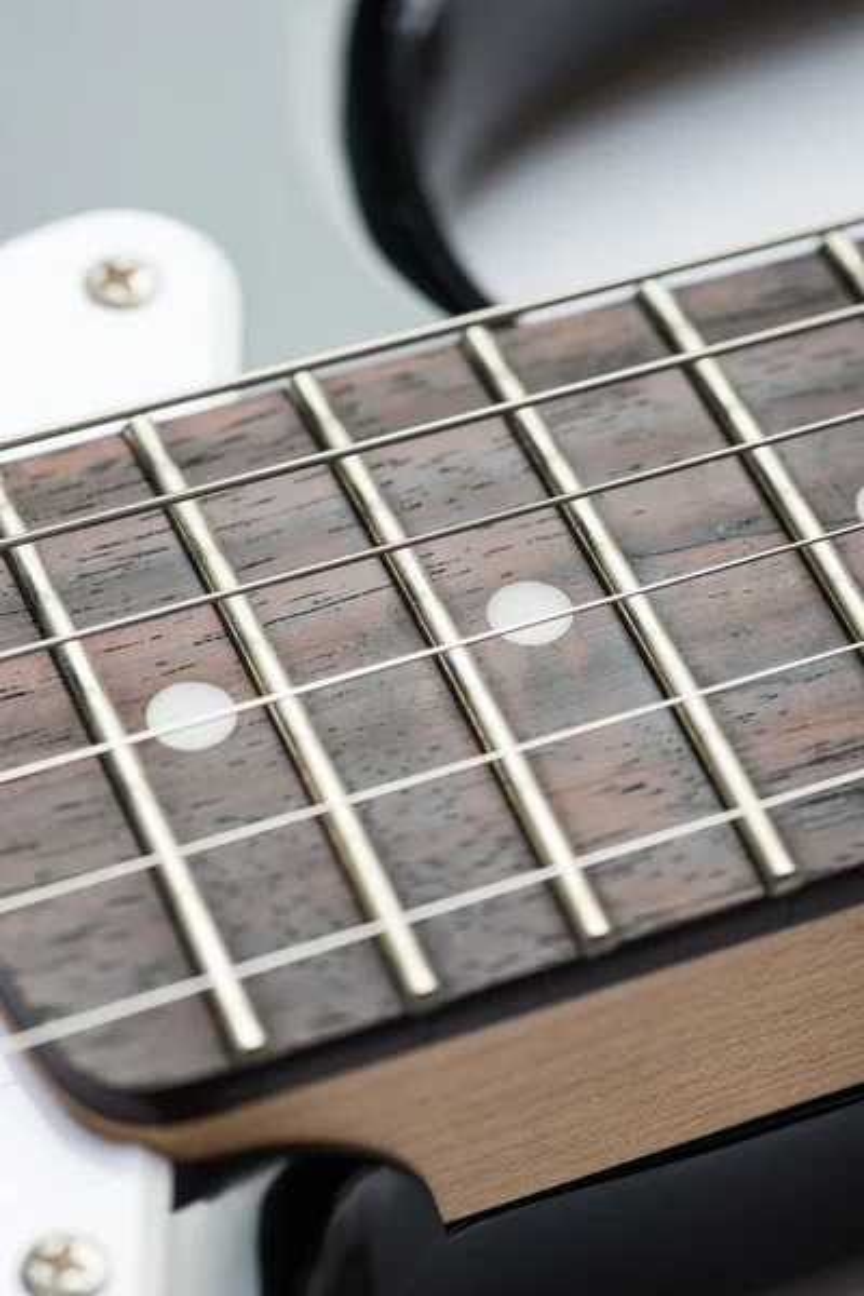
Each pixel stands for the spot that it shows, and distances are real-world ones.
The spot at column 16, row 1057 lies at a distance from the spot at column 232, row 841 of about 0.020 m.
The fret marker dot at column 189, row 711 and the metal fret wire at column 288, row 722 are 0.007 m apart.
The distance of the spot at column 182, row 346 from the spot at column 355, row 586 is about 0.033 m.
